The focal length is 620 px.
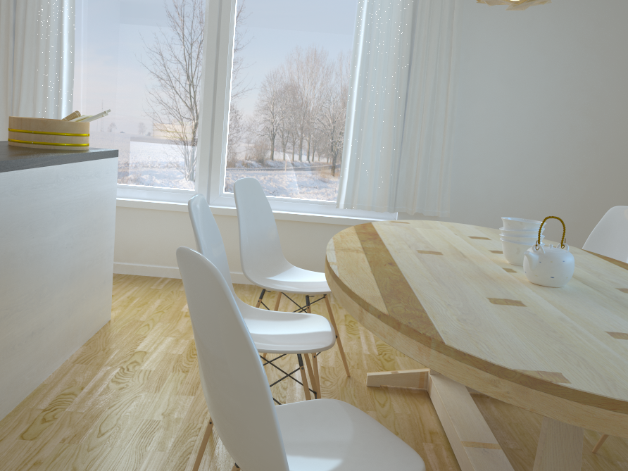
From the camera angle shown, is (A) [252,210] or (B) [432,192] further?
(B) [432,192]

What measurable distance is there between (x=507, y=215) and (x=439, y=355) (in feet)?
11.0

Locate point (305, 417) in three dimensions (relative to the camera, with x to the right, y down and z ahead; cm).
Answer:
(-2, 43, 150)

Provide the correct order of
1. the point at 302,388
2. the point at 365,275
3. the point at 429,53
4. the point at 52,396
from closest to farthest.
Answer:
1. the point at 365,275
2. the point at 52,396
3. the point at 302,388
4. the point at 429,53

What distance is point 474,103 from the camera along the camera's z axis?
4.30m

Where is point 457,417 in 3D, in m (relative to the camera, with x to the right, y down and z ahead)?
(0.55, 0.69, 2.42)

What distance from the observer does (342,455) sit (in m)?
1.37

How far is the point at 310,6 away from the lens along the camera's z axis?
14.1ft

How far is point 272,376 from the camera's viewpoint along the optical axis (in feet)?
9.54

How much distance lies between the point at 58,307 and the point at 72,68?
219 centimetres

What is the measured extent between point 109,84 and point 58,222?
2.06m

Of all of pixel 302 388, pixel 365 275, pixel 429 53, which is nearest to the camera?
pixel 365 275

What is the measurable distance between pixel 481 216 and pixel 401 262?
2537 millimetres

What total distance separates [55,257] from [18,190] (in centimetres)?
47

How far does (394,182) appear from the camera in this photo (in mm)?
4273

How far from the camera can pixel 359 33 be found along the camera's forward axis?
13.8ft

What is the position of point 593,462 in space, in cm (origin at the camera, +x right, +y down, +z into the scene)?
(104, 84, 238)

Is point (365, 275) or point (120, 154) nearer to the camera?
point (365, 275)

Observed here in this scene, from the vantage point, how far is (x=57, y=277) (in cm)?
268

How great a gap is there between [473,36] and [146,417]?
3.25m

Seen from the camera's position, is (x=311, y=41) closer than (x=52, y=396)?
No

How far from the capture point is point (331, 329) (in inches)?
84.4

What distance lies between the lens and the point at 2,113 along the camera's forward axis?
4246 mm
